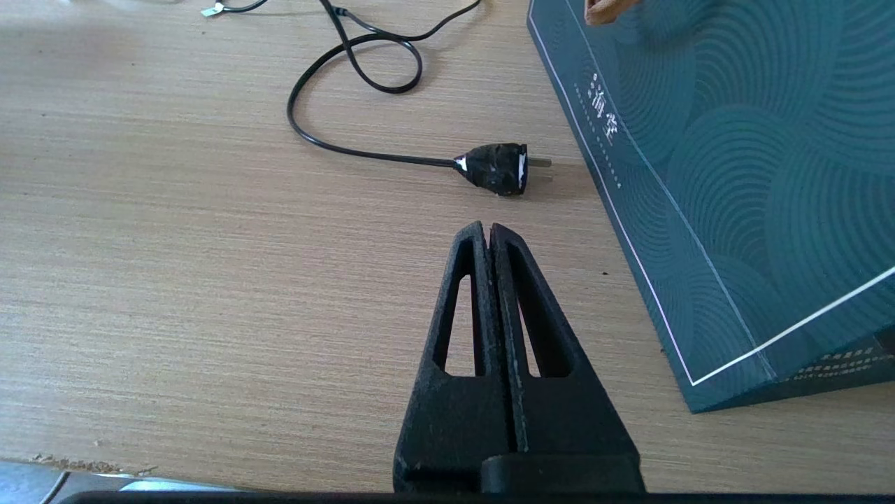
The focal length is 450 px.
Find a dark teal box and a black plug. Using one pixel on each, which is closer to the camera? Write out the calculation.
Dark teal box: pixel (725, 93), depth ~ 15.9 cm
Black plug: pixel (492, 165), depth ~ 25.7 cm
Comparison: 15.9 < 25.7
Closer: dark teal box
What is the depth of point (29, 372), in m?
0.215
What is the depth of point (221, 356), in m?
0.219
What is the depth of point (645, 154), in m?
0.213
